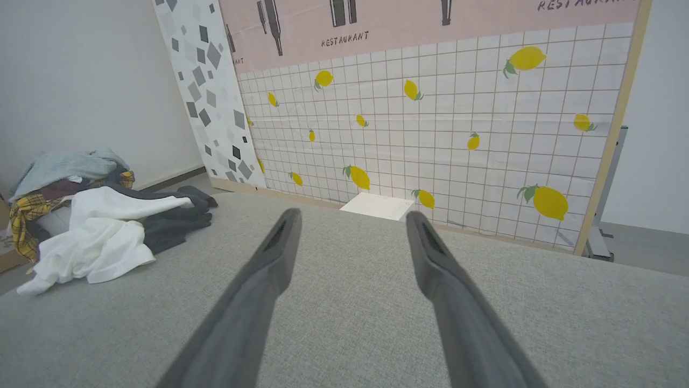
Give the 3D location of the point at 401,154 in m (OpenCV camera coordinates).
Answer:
(0.199, -0.125, 0.899)

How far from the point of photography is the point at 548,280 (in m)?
0.267

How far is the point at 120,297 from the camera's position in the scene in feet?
1.039

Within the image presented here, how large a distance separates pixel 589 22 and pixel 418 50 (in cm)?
37.5

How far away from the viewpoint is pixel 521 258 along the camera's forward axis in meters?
0.305

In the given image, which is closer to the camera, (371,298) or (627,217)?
(371,298)

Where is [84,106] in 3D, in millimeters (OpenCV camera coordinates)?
(-1478, -486, 1468)

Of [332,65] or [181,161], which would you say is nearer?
[332,65]

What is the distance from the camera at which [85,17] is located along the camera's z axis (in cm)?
139.2

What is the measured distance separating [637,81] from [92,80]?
2.384 meters

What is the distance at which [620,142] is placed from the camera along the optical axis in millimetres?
710

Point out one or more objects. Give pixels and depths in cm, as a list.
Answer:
- lemon-patterned tiled wall [441,140]: 80.7 cm
- garment [107,237]: 35.9 cm

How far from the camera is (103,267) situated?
0.346 metres

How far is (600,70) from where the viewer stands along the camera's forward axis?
0.552 m

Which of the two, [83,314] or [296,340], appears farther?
[83,314]

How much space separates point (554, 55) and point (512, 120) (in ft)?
0.534

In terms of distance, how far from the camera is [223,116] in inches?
53.70

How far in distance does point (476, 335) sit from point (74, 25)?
218.8cm
